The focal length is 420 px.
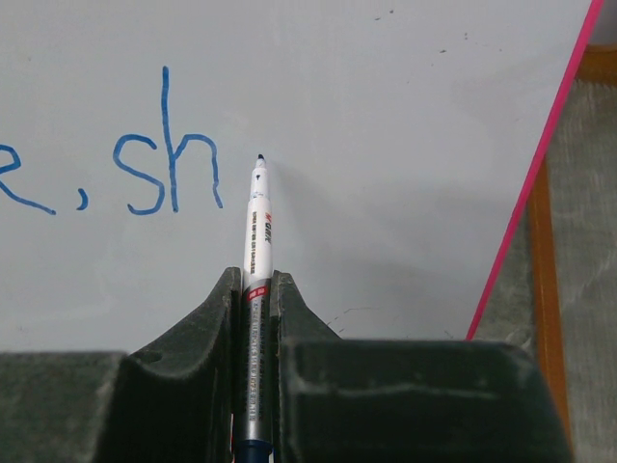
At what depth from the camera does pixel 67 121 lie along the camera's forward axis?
183 mm

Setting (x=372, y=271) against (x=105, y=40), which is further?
(x=372, y=271)

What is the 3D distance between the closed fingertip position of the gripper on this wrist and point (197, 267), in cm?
10.9

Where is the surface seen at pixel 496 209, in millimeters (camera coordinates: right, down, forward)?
(116, -14, 268)

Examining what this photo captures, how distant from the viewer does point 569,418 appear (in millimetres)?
33

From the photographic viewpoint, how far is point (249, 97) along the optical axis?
19.5 cm

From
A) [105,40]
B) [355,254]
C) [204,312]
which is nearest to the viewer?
[204,312]

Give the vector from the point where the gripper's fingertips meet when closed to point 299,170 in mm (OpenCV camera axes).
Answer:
(11, -50, 74)

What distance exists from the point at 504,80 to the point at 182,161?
6.62 inches

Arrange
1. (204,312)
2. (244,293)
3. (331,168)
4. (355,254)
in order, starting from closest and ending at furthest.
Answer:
(204,312), (244,293), (331,168), (355,254)

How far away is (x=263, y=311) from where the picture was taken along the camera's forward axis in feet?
0.403

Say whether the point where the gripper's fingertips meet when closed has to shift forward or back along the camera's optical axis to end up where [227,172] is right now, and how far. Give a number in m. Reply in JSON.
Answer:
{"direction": "forward", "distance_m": 0.065}

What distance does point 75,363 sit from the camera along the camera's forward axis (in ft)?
0.107

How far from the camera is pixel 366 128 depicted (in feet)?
0.712

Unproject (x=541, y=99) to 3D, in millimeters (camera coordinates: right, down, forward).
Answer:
(123, -70, 229)

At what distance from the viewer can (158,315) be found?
259 millimetres

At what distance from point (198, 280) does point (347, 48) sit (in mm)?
153

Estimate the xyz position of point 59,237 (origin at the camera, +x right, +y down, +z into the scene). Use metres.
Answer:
(-0.134, 0.003, 0.214)

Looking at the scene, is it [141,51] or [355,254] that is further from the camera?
[355,254]

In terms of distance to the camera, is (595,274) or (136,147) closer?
(136,147)

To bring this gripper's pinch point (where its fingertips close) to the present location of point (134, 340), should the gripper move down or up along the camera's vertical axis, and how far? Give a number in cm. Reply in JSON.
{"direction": "down", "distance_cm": 5.3}

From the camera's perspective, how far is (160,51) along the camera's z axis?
176mm

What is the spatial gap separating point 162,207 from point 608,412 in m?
0.409

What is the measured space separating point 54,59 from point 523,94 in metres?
0.226

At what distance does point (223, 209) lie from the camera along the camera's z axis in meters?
0.226

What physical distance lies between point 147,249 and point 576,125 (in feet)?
1.601

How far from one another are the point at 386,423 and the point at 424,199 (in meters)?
0.231
